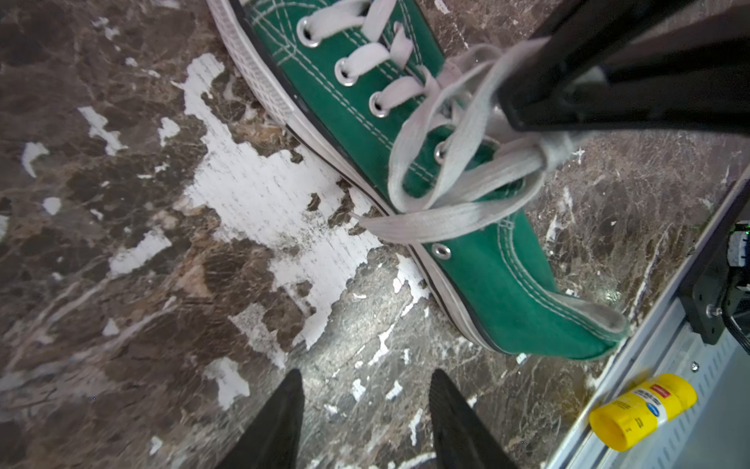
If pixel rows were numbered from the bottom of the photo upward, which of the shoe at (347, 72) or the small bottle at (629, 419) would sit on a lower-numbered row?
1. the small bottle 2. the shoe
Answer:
1
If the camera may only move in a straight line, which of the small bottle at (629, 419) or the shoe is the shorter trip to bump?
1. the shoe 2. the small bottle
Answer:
1
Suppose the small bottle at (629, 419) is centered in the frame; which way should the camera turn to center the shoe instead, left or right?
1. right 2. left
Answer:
2
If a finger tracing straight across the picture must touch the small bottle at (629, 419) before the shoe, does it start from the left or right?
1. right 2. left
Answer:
1
